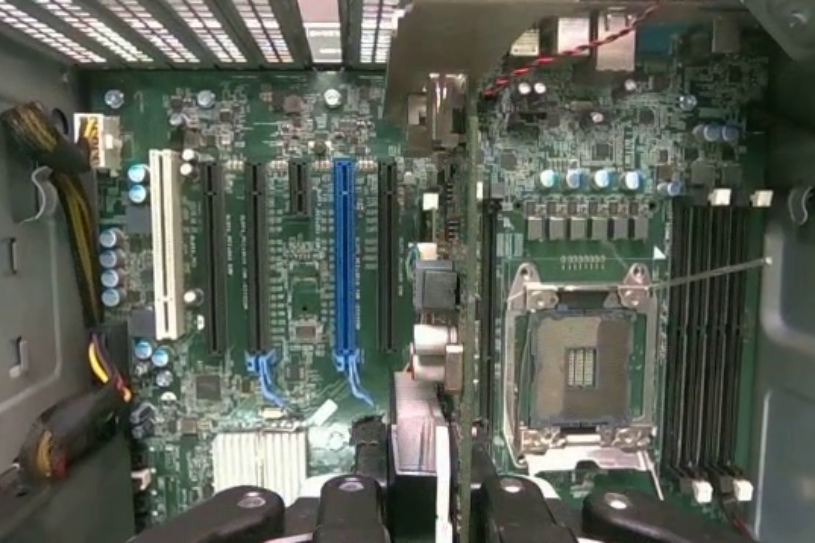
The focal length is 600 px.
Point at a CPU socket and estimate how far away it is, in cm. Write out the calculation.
Position in the image: (577, 357)
Endpoints: (580, 284), (580, 463)
Size in pixels = 463 - 284 = 179 px
Physical size ≈ 8.7 cm
Depth = focal length × physical size / size in pixels = 600 × 8.7 / 179 = 29.2 cm
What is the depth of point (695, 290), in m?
0.29
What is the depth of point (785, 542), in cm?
28.5
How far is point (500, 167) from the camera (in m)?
0.29
